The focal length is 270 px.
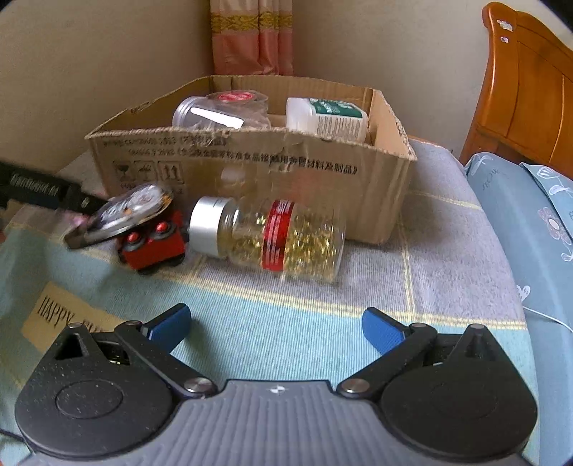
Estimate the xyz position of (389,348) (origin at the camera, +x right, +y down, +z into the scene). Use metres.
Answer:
(0.047, 0.043, 0.101)

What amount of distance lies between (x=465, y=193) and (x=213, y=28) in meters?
0.736

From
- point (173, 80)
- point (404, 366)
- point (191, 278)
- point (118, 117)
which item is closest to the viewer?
point (404, 366)

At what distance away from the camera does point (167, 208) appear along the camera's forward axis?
0.170 m

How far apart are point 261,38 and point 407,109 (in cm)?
61.8

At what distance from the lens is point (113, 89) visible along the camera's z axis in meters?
0.381

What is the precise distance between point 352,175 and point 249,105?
0.630ft

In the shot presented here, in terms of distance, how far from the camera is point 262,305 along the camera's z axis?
159 millimetres

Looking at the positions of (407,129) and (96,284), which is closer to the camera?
(96,284)

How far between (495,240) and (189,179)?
11.48 inches

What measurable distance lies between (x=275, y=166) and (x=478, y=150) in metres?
0.923

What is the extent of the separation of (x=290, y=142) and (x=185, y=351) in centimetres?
13.3

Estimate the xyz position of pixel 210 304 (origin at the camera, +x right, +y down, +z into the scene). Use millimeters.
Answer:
(-42, 36, 158)

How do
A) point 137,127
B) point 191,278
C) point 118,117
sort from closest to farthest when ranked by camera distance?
1. point 191,278
2. point 118,117
3. point 137,127

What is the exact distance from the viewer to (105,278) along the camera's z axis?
166mm

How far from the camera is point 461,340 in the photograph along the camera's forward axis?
7.0cm

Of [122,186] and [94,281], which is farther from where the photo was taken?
[122,186]

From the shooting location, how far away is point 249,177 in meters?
0.169

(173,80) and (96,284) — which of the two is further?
(173,80)

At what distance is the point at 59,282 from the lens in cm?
15.8

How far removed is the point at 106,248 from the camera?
18.6 centimetres

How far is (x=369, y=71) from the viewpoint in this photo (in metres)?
0.793

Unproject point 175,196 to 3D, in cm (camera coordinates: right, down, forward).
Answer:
(-8.1, -3.8, 19.3)
